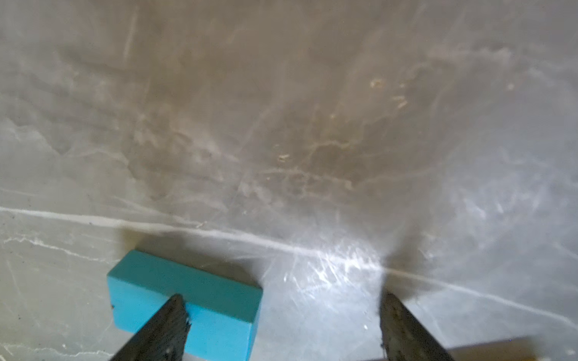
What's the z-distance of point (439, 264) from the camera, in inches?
About 3.6 inches.
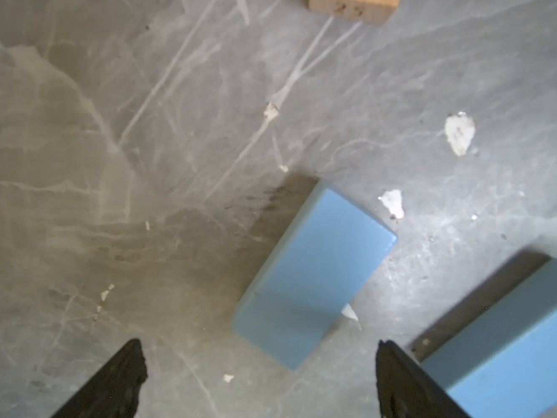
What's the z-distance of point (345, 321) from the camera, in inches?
About 4.7 inches.
